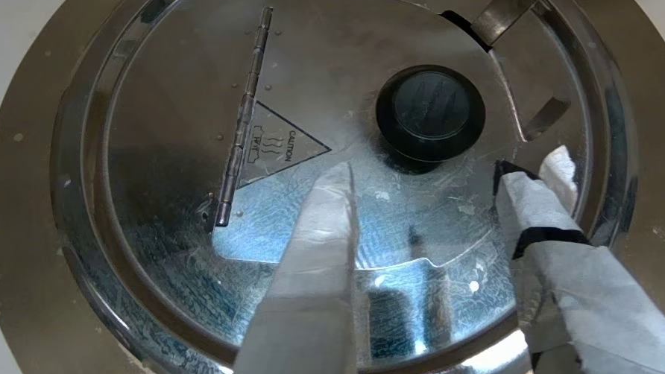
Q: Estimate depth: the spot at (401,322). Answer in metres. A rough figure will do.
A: 0.18
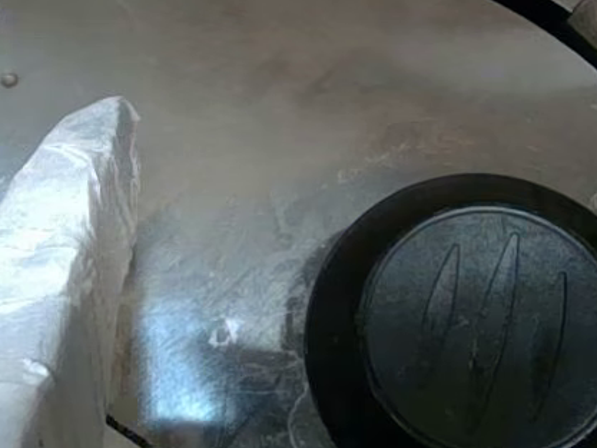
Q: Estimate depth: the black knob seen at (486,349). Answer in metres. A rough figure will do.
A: 0.11
